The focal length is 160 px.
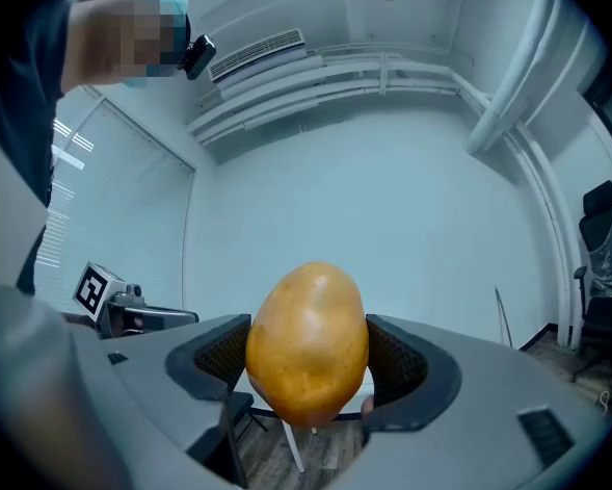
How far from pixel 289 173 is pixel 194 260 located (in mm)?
1223

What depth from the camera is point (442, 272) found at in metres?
0.946

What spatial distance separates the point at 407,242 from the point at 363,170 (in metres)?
0.740

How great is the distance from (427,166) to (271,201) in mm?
1506

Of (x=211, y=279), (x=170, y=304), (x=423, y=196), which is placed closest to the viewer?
(x=170, y=304)

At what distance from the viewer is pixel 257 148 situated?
1.652m

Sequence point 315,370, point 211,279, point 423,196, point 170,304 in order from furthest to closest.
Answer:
point 211,279 > point 423,196 > point 170,304 > point 315,370

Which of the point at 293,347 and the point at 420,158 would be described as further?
the point at 420,158

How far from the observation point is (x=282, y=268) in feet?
4.085

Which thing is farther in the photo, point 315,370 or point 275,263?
point 275,263

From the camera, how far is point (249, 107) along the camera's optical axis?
4.139 ft

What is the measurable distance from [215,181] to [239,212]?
0.670 m

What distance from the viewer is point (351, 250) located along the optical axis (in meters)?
1.151

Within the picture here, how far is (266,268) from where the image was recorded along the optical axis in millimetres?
1279

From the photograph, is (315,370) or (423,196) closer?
(315,370)

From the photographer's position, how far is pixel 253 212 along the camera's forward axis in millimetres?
1443

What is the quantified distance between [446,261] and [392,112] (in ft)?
5.646

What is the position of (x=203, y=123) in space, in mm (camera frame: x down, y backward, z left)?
(-1286, -1240, 1114)

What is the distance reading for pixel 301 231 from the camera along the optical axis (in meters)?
1.280

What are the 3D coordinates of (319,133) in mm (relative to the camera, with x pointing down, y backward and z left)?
(-1215, -1486, -143)

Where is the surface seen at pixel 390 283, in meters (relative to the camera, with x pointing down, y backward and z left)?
(0.281, -1.033, -0.603)

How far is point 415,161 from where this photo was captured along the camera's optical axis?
1.168 meters

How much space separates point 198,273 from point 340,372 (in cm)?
159.3
